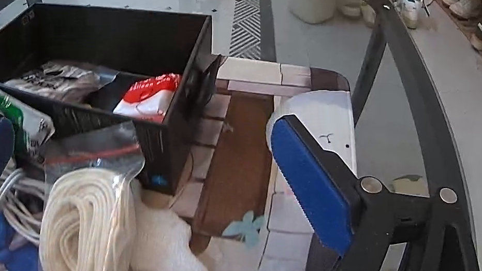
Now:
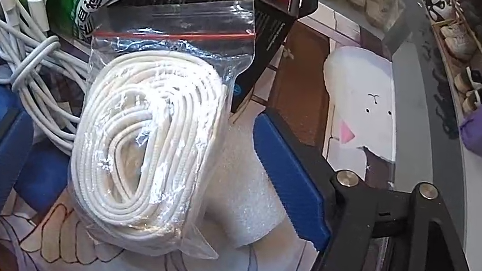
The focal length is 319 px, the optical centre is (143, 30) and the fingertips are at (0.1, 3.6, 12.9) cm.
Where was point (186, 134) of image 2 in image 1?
[101, 226]
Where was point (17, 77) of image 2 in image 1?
out of view
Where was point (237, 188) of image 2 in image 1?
[163, 257]
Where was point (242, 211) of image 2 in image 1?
out of view
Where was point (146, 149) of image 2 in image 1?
[80, 239]
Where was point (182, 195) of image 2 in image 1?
[104, 267]
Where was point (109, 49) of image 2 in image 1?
[54, 173]
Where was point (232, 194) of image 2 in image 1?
[160, 262]
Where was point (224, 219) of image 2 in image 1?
out of view
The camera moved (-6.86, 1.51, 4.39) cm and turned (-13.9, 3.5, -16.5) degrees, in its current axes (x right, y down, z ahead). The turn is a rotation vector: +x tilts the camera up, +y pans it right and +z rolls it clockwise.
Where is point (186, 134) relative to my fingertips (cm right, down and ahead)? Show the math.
In image 1: (101, 226)
Lens distortion: too large to triangulate
Depth by eye ≈ 11.1 cm
Right of the camera ≈ 1.6 cm
Down from the camera ≈ 3.8 cm
Offset = (right, down, depth) − fingertips = (1.6, 3.8, 11.1) − (0.1, 3.6, 12.9) = (1.5, 0.2, -1.8) cm
Between the fingers? yes
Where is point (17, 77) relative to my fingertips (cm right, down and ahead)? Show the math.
In image 1: out of view, so can't triangulate
Depth by eye ≈ 13.3 cm
Right of the camera ≈ -5.6 cm
Down from the camera ≈ 2.1 cm
Offset = (right, down, depth) − fingertips = (-5.6, 2.1, 13.3) − (0.1, 3.6, 12.9) = (-5.7, -1.5, 0.4) cm
Between the fingers? no
